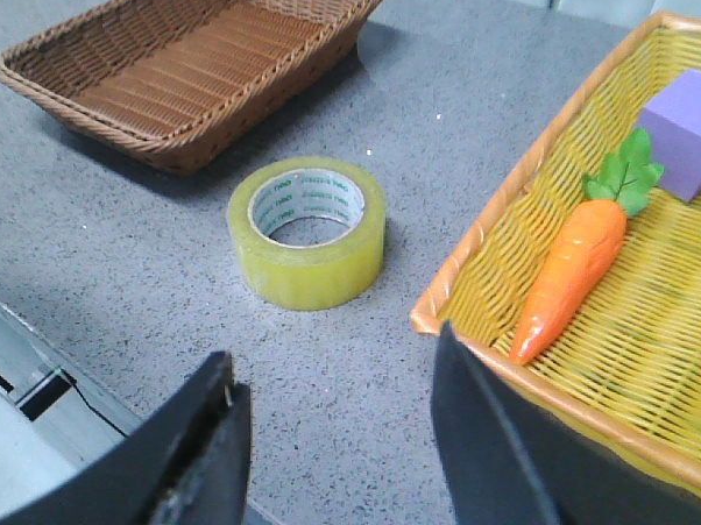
Operator: In this image, how far are the gripper's fingertips from the yellow basket seen at column 621, row 376 in inches?
Robot: 11 inches.
Operator: Determine the lateral and vertical displacement of the end effector required to align it with the purple block in the tool frame. Measure in inches.
Robot: 9 inches right and 0 inches up.
Operator: fingertips to the purple block, forward component along the gripper's pointing direction only in inches?
Robot: 12 inches.
Operator: Which do the jaws come closer to, the carrot seen at column 587, row 245 or the wide translucent yellow tape roll?
Robot: The wide translucent yellow tape roll.
